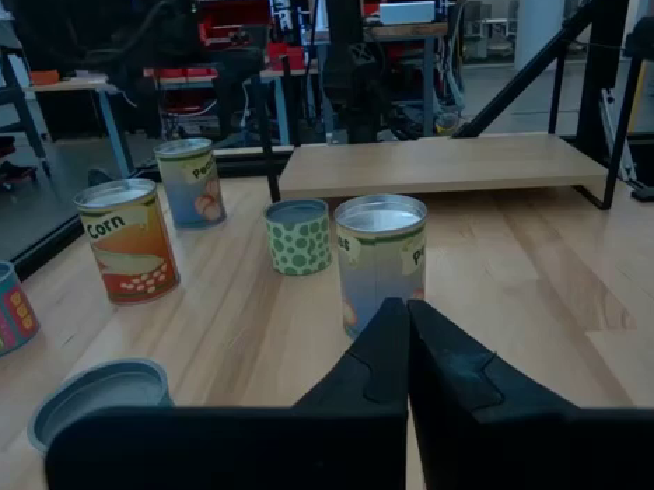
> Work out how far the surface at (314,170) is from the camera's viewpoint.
Approximately 0.615 meters
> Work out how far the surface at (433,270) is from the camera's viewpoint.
Approximately 0.445 meters
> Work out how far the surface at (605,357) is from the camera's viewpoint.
Approximately 0.311 meters
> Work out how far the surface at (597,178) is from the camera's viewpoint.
Approximately 0.516 meters
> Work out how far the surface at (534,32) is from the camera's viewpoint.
Approximately 4.665 meters
